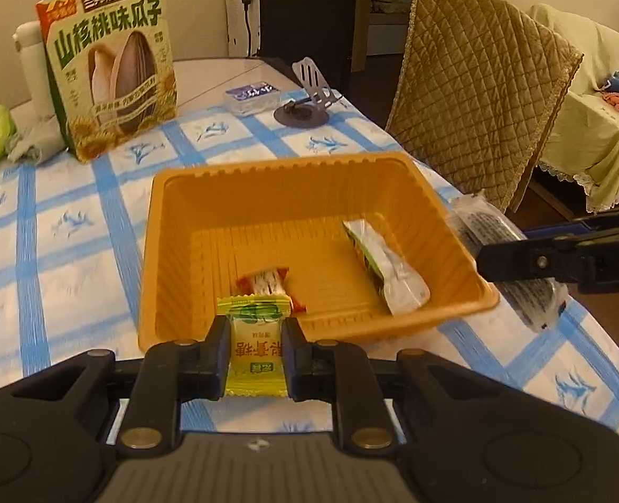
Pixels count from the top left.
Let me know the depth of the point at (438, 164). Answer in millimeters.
959 mm
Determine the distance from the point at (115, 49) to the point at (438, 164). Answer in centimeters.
79.3 cm
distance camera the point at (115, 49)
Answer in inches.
17.0 in
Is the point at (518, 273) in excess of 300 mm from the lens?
no
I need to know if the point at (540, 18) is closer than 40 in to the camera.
no
